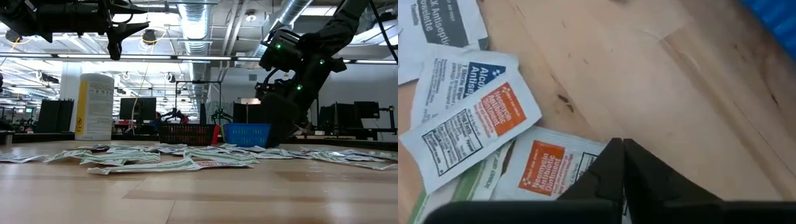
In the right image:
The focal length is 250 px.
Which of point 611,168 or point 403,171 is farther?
point 403,171

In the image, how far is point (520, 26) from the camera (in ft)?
0.374

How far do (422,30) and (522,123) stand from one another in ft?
0.219

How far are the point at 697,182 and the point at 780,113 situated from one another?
0.045 meters

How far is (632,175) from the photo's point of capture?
0.278 ft

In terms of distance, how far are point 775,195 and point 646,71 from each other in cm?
7.1

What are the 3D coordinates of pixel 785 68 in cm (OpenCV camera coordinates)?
(8.0, -1.8, 10.3)

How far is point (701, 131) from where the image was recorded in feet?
0.338

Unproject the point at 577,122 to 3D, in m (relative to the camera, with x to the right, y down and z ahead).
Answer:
(-0.008, 0.004, 0.107)

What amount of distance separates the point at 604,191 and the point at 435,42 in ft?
0.349

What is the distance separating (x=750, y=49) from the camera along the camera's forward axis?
105 millimetres

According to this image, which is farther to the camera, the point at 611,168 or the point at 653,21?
the point at 653,21

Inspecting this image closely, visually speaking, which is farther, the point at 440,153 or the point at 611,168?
the point at 440,153

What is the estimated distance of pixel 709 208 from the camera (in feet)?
0.129

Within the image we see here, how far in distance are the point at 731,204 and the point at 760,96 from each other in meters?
0.086

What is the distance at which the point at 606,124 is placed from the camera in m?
0.106

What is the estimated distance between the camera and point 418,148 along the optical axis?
4.31 inches

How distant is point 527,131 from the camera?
0.354ft

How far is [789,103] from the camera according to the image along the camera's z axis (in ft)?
0.333

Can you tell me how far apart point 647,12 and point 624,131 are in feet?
0.178

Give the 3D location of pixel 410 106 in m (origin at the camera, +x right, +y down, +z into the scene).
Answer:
(-0.085, -0.003, 0.113)
